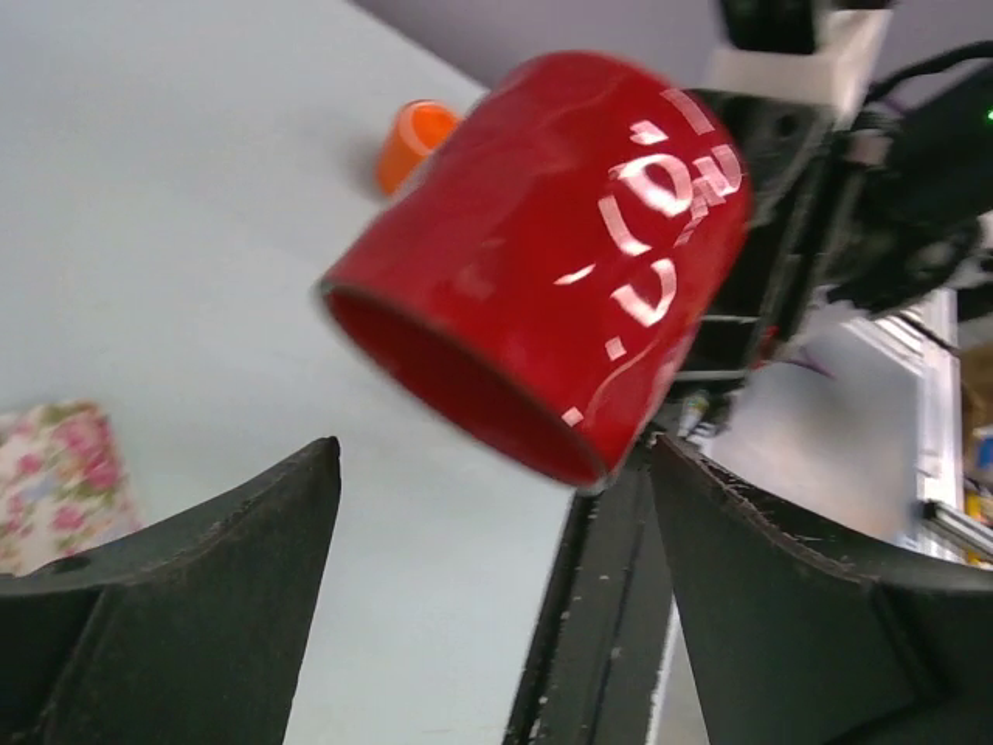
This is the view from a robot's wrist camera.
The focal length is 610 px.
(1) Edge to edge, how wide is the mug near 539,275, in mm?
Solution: approx. 75 mm
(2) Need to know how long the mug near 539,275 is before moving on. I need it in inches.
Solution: approx. 4.2 in
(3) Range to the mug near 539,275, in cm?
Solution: approx. 11.7 cm
